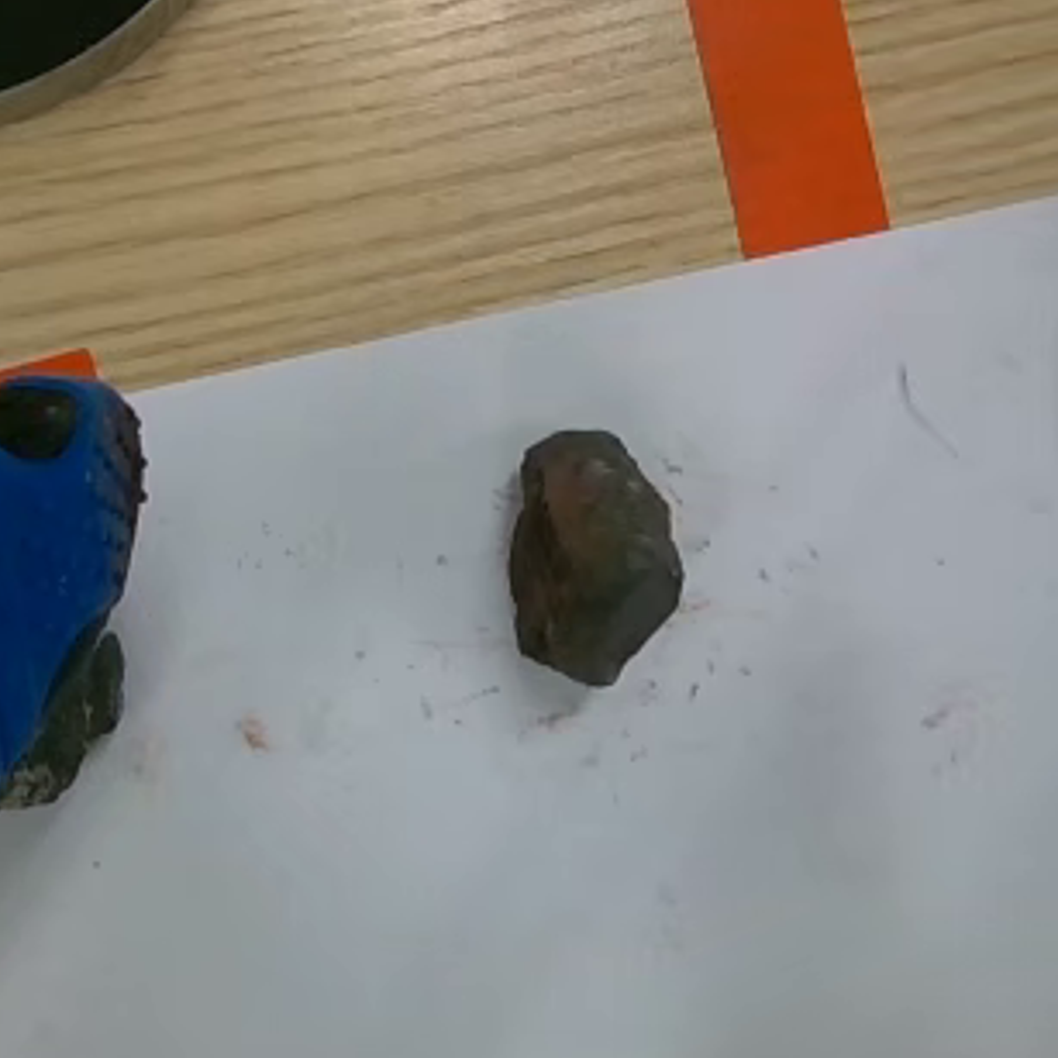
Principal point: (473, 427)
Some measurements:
How is the small dark lumpy rock positioned relative to the camera? Give its x, y, z in cm, where the axes are x right, y down, z forward.
Answer:
(1.4, 1.4, 15.0)
